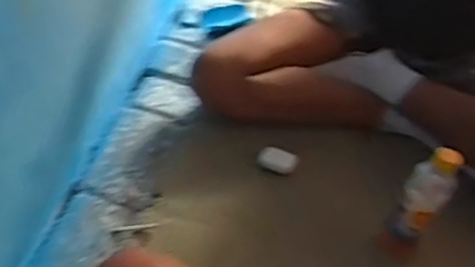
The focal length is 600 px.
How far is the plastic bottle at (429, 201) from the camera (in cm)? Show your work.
Edges: (455, 149), (391, 251)
Actual size ~ 17.6 cm
Size in the image = sqrt((455 - 391)**2 + (251 - 149)**2) = 120 px
Depth = focal length * actual size / size in the image = 600 * 17.6 / 120 = 88.0 cm
